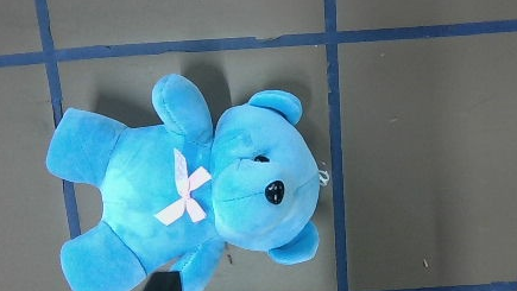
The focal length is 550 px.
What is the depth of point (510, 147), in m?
0.475
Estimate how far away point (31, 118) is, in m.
0.469
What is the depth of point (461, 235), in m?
0.486
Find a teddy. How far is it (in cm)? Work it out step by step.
Location: (187, 190)
Edges: (154, 87), (208, 280)
Apparent size = sqrt((208 - 154)**2 + (280 - 87)**2) = 200 px
Actual size ~ 15.4 cm
Depth = focal length * actual size / apparent size = 550 * 15.4 / 200 = 42.4 cm
